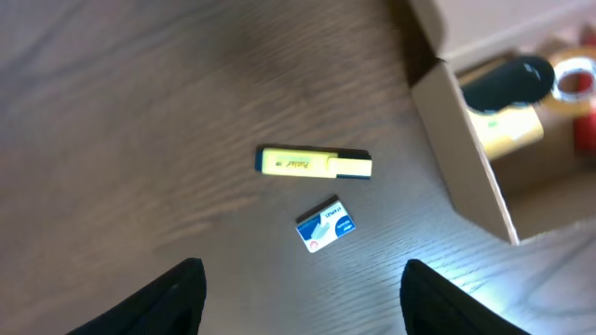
Q1. Scanning the image from right to left, is the yellow tape roll at (572, 61) passed before the yellow Faster highlighter at (282, 162)? Return JSON.
A1. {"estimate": "yes"}

Q2. Is the list [the yellow Faster highlighter at (282, 162), the yellow tape roll at (572, 61)] already sorted by image x from largest to smallest, with x growing rightward? Return JSON.
A2. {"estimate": "no"}

